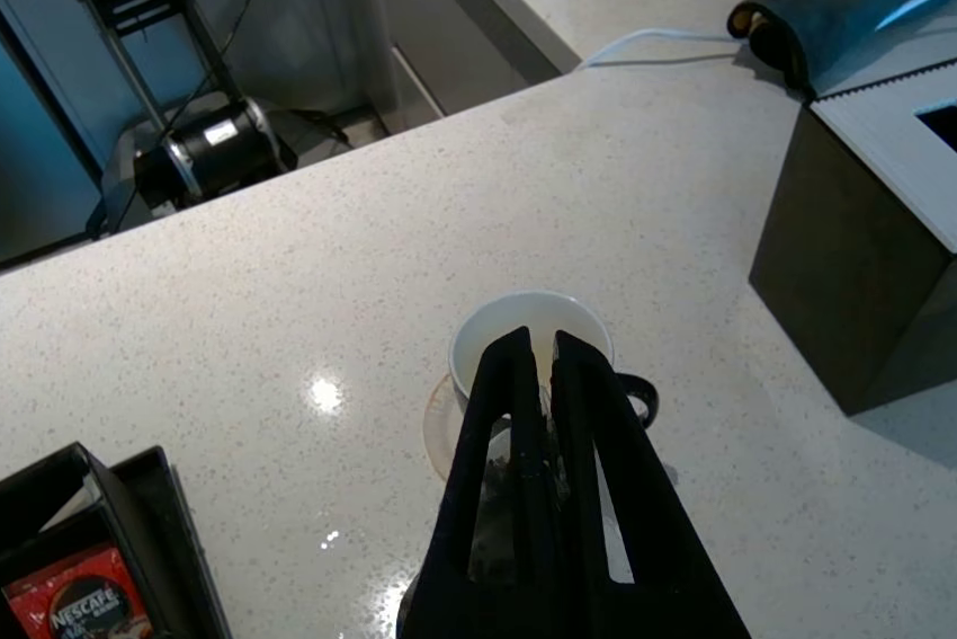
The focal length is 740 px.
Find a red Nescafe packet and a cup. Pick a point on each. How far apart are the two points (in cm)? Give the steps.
Red Nescafe packet: at (75, 601), depth ≈ 40.6 cm
Cup: at (546, 310), depth ≈ 43.2 cm
Difference in the image plane ≈ 31.0 cm
Depth difference = 43.2 − 40.6 = 2.6 cm
Total distance = √(difference in the image plane² + depth difference²) = √(31.0² + 2.6²) = 31.1 cm
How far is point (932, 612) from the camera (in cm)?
41.0
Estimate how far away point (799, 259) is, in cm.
46.9
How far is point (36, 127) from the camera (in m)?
1.610
